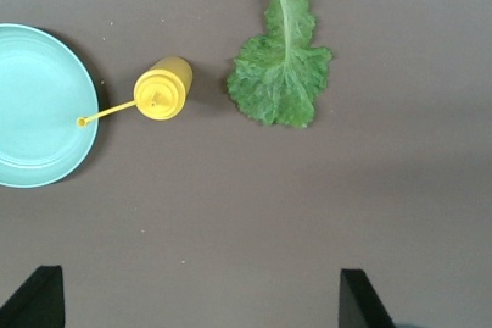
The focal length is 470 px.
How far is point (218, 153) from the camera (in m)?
0.589
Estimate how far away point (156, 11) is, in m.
0.554
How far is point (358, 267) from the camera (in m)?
0.618
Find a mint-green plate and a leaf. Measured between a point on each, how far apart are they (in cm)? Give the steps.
Mint-green plate: at (12, 90), depth ≈ 57.1 cm
Leaf: at (278, 78), depth ≈ 54.9 cm
Gap in the image plane ≈ 32.1 cm
Depth gap = 57.1 - 54.9 = 2.2 cm
Distance = √(gap in the image plane² + depth gap²) = √(32.1² + 2.2²) = 32.2 cm
